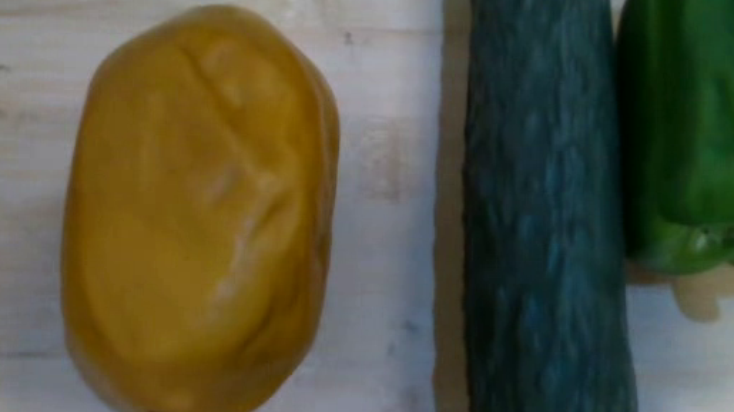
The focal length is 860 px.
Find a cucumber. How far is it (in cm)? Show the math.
Pixel: (549, 364)
Edges: (464, 284), (623, 272)
Apparent size = sqrt((623 - 464)**2 + (284 - 272)**2) = 159 px
Physical size ~ 3.6 cm
Distance from the camera = focal length * physical size / apparent size = 860 * 3.6 / 159 = 19.5 cm
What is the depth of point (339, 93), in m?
0.231
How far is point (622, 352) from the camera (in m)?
0.192
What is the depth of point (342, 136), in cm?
22.9
